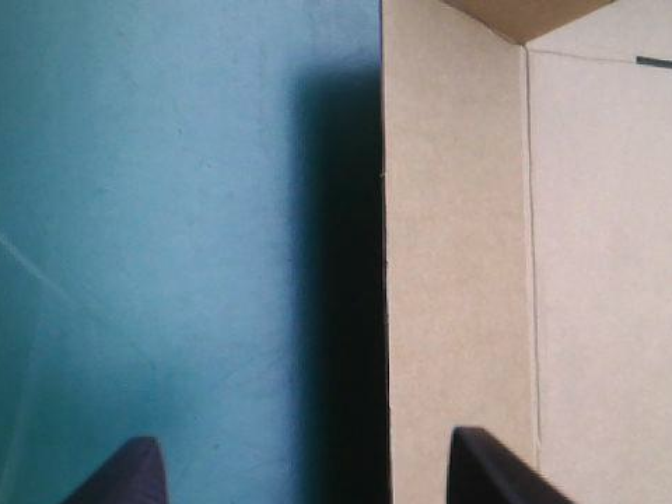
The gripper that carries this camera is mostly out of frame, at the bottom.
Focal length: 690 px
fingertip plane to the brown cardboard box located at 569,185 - 0.196 m
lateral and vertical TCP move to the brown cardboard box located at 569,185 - right: 0.115 m, up: 0.013 m
